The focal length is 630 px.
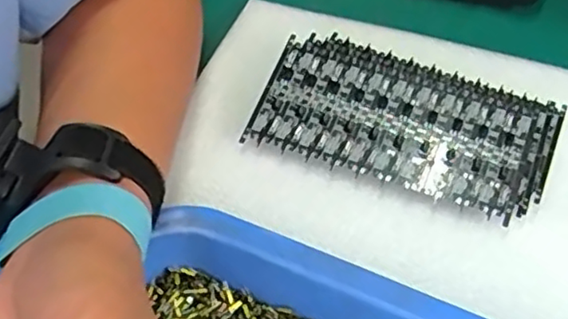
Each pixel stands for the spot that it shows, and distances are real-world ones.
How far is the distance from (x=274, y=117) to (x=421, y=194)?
0.102 m

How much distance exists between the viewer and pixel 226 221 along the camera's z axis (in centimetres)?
33.5

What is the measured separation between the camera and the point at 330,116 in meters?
0.385

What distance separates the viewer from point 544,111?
0.376 m

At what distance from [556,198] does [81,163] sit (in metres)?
0.261

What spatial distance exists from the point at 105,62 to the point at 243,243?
0.420ft

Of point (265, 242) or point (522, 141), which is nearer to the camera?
point (265, 242)

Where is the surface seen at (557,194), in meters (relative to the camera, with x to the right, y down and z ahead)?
(0.165, 0.021, 0.361)

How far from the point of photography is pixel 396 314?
0.298 metres

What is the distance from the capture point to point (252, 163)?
390mm

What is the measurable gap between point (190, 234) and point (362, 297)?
97 mm

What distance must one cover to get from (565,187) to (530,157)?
30 mm

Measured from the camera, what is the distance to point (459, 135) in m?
0.369

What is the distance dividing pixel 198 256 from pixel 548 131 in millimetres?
224

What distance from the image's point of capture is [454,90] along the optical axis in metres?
0.385

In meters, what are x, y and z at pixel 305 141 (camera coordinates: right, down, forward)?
(0.014, -0.011, 0.381)

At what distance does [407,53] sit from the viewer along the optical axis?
425 mm

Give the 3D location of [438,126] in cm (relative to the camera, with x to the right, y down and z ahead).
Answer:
(9.5, -2.0, 37.3)

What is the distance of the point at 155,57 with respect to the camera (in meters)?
0.377
